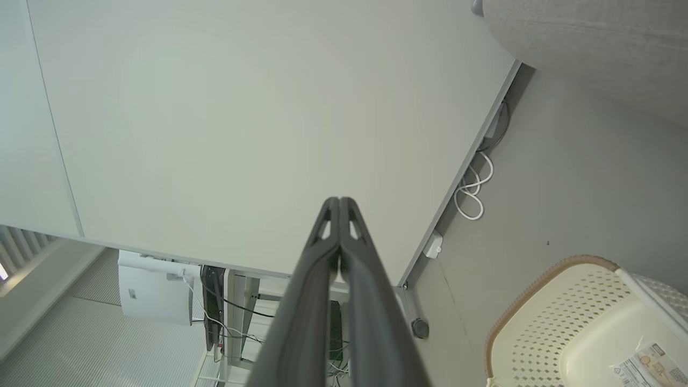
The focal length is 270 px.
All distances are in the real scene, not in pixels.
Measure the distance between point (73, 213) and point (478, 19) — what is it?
1320 mm

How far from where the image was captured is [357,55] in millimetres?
616

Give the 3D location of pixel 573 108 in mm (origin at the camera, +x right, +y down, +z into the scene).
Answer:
(494, -177, 535)

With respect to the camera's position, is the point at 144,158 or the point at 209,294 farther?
the point at 209,294

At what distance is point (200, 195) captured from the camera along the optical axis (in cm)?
80.9

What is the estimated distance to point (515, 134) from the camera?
688mm

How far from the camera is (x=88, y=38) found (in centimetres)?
57.8

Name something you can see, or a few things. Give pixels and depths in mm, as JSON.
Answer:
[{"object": "basket", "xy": [580, 328], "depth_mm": 418}]

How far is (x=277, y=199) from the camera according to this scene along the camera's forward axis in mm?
823

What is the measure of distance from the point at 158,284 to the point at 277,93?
3.096 feet

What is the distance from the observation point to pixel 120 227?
2.851 ft

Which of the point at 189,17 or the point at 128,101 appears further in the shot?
the point at 128,101

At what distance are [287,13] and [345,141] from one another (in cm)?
32.5

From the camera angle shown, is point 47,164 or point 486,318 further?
point 47,164

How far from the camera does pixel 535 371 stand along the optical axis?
43.8 centimetres

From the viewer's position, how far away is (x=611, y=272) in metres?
0.331

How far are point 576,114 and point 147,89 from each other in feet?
3.249

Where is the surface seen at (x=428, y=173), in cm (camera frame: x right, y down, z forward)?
(26.2, -5.7, 78.7)
